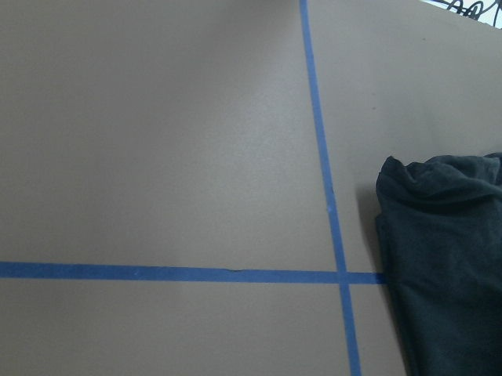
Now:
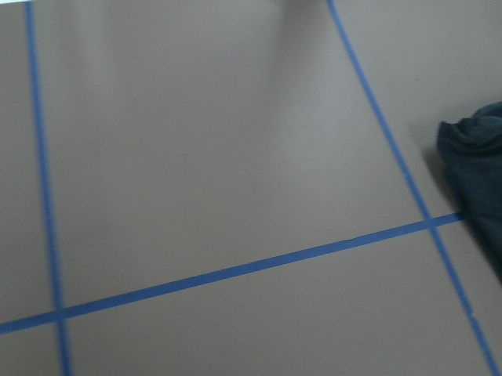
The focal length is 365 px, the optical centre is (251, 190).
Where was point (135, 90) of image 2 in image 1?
out of view
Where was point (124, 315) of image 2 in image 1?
out of view
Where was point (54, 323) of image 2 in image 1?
out of view
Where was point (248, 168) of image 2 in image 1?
[52, 115]
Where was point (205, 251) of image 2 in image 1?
out of view
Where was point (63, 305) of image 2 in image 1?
out of view
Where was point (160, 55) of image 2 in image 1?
out of view
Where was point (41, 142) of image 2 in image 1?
out of view
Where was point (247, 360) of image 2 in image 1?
out of view
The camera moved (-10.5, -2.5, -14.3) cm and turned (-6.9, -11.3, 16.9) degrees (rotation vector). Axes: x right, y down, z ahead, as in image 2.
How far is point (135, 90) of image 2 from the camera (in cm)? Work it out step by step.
Same point in image 1: out of view, so can't triangulate
Estimated depth: about 46.1 cm
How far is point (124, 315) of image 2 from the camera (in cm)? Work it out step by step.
Same point in image 1: out of view, so can't triangulate
Estimated depth: about 37.6 cm
